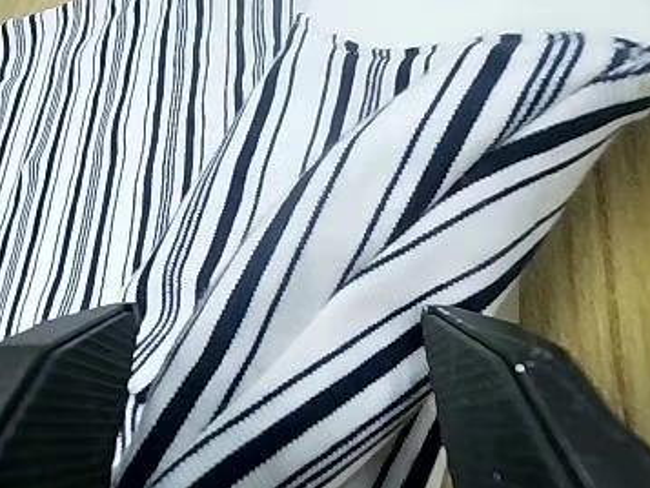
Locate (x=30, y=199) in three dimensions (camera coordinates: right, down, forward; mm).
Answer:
(-124, -19, 227)

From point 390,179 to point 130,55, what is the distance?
189mm

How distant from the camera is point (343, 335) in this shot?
3.87 inches

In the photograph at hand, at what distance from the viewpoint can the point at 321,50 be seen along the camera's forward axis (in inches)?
6.13

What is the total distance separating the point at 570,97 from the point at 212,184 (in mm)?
92

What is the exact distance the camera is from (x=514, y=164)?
0.352ft

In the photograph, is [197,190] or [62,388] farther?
[197,190]

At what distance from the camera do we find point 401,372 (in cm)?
9.9

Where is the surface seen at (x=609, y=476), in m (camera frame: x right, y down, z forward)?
(0.028, 0.023, 0.055)

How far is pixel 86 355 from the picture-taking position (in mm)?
76

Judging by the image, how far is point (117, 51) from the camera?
0.844ft

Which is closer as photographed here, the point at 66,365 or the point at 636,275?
the point at 66,365

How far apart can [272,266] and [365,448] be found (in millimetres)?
38

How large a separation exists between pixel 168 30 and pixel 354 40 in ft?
0.426

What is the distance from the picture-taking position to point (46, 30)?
0.307 meters

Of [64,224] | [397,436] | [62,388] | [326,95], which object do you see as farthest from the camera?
[64,224]

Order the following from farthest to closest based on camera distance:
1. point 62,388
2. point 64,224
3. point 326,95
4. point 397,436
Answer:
point 64,224, point 326,95, point 397,436, point 62,388

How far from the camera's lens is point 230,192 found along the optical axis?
0.149 metres

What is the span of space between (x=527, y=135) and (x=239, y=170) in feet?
0.247

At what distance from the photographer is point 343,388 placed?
9.5 centimetres

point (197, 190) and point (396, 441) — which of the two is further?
point (197, 190)

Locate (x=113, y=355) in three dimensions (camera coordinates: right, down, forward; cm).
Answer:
(-3.3, 1.7, 8.3)

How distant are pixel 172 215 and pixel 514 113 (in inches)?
4.39
